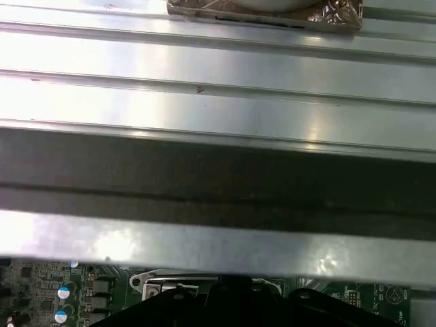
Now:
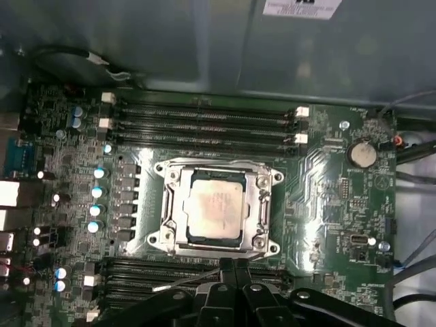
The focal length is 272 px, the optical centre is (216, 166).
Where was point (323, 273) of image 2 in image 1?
out of view
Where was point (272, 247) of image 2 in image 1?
out of view
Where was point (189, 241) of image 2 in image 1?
out of view
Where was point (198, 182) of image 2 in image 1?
hidden
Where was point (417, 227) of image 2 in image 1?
out of view
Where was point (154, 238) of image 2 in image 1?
out of view
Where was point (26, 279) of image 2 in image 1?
out of view
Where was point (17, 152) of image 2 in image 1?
out of view
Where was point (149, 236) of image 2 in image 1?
out of view
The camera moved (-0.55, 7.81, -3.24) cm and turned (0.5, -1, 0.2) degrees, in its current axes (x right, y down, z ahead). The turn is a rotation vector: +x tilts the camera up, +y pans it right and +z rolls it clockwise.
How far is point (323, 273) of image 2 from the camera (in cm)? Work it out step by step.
Match in image 1: out of view, so can't triangulate
Estimated depth ≈ 20.9 cm
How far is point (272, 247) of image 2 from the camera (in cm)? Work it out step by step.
Match in image 1: out of view, so can't triangulate
Estimated depth ≈ 21.1 cm
